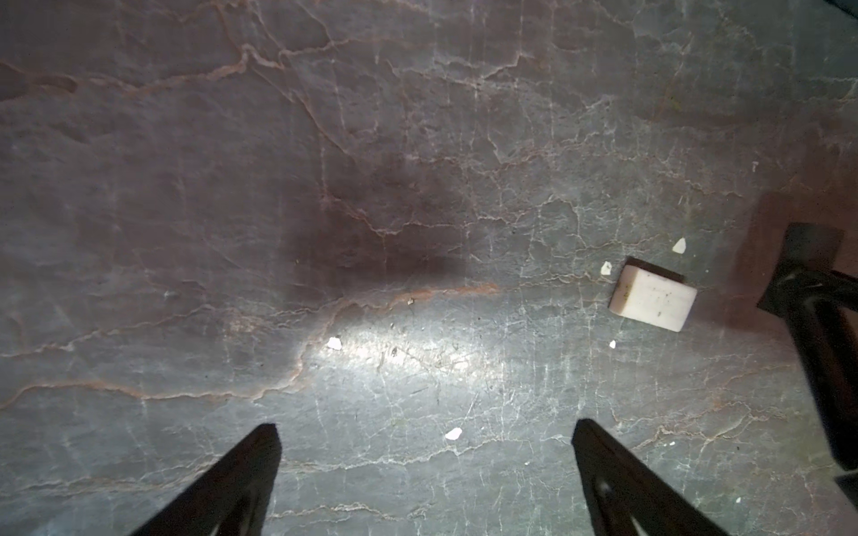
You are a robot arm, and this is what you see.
Exercise: find the lateral displacement from the fingertips to the white eraser at (654, 300). (in cm) Roughly is fine.
Answer:
Something like 12 centimeters right.
Range to the white eraser at (654, 300) (cm)? Roughly is fine.
Answer:
I'd estimate 16 centimeters.
